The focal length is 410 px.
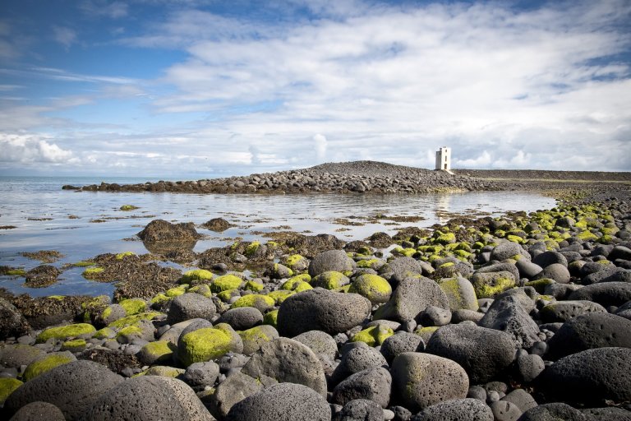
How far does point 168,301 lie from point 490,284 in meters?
5.40

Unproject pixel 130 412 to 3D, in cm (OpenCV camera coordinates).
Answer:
(-130, 142, 287)

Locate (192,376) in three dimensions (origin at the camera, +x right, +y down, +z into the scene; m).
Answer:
(-1.15, 1.55, 3.82)

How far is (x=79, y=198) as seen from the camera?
29656mm

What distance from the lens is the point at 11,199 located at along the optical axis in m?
29.4

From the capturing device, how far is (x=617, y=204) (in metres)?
26.0

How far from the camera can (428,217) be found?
19.7 meters

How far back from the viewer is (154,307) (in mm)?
6820

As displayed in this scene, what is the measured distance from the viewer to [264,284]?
26.6 ft

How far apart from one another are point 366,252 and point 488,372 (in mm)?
7215

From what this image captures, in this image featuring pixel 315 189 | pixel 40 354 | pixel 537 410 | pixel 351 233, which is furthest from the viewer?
pixel 315 189

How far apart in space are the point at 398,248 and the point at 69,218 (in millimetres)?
14302

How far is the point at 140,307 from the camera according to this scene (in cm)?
654

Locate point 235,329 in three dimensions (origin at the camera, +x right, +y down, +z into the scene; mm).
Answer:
(-1085, 1608, 5535)

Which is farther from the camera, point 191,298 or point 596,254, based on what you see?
point 596,254

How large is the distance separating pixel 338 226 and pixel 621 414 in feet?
44.4

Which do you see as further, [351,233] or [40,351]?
[351,233]

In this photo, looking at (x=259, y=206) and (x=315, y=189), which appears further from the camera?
(x=315, y=189)

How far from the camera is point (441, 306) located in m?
5.75

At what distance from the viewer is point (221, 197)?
104 feet

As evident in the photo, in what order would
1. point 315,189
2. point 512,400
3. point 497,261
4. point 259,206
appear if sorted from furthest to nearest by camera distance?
point 315,189
point 259,206
point 497,261
point 512,400

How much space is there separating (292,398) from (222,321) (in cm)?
274

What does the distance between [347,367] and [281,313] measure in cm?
168
